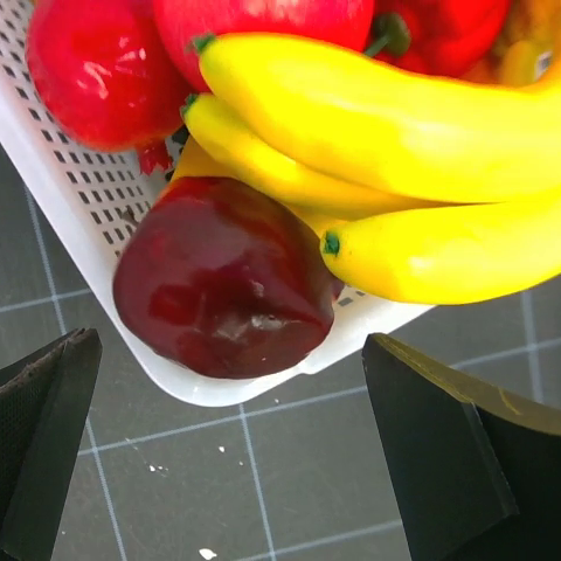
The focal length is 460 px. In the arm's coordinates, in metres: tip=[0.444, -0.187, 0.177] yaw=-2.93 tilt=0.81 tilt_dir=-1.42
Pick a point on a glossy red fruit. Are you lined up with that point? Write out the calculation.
Glossy red fruit: pixel (339, 22)
Spot straight below the gripper: (228, 333)
Offset right in the image ~ 0.037 m
Offset up in the image ~ 0.106 m
Image right, in the arm's axes = (cos(yaw), sin(yaw)) = (cos(-2.93), sin(-2.93)) = (-0.978, -0.210)
Image up, in the arm's axes = (-sin(yaw), cos(yaw)) = (0.210, -0.978)
Move = offset right * image right + offset up * image up = 0.037 * (-0.978, -0.210) + 0.106 * (0.210, -0.978) = (-0.014, -0.111) m
Target = tip + move = (0.444, -0.187) + (-0.014, -0.111) = (0.430, -0.298) m
Length of the move = sqrt((-0.014)**2 + (-0.111)**2) = 0.112 m
Lined up (within 0.02 m)? 0.112 >= 0.02, so no
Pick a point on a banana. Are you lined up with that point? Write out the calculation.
Banana: pixel (477, 251)
Spot straight below the gripper: (228, 333)
Offset right in the image ~ 0.077 m
Offset up in the image ~ 0.029 m
Image right, in the arm's axes = (cos(yaw), sin(yaw)) = (cos(-2.93), sin(-2.93)) = (-0.978, -0.210)
Image up, in the arm's axes = (-sin(yaw), cos(yaw)) = (0.210, -0.978)
Move = offset right * image right + offset up * image up = 0.077 * (-0.978, -0.210) + 0.029 * (0.210, -0.978) = (-0.069, -0.045) m
Target = tip + move = (0.444, -0.187) + (-0.069, -0.045) = (0.375, -0.232) m
Length of the move = sqrt((-0.069)**2 + (-0.045)**2) = 0.082 m
Lined up (within 0.02 m)? 0.082 >= 0.02, so no
